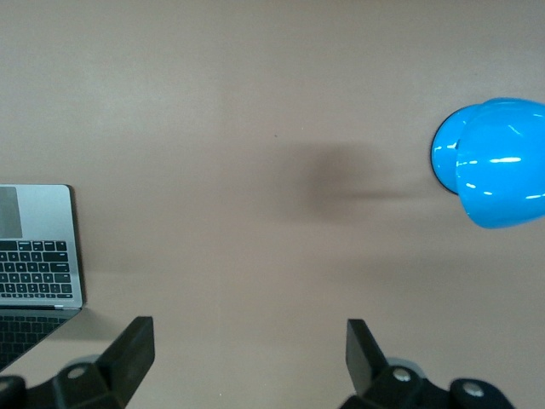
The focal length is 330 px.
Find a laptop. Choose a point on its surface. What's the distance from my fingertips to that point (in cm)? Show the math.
Where the fingertips would meet: at (252, 325), depth ≈ 16.4 cm
Laptop: at (40, 280), depth ≈ 54.5 cm
Ahead = object depth - fingertip depth = 54.5 - 16.4 = 38.1 cm
Right of the fingertips ≈ -38.1 cm
Down from the fingertips ≈ 6.5 cm
Distance = sqrt(ahead^2 + right^2 + down^2) = sqrt(38.1^2 + (-38.1)^2 + 6.5^2) = 54.3 cm
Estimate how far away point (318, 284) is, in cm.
54.8
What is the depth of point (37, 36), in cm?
48.4
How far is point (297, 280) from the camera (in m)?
0.547
